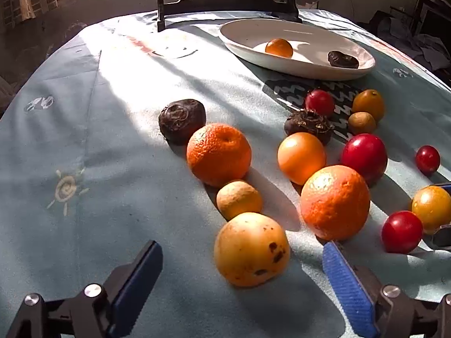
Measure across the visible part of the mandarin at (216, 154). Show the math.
Actual size ≈ 4.4 cm
Edge pixels: (188, 166), (248, 142)
Apparent size = √((248 - 188)² + (166 - 142)²) = 65 px
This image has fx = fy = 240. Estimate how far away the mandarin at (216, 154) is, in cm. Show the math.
Depth = focal length × actual size / apparent size = 240 × 4.4 / 65 = 16.2 cm
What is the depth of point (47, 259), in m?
0.114
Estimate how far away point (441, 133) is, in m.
0.242
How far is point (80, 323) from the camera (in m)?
0.050
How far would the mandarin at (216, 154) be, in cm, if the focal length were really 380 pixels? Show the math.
Depth = focal length × actual size / apparent size = 380 × 4.4 / 65 = 25.7 cm
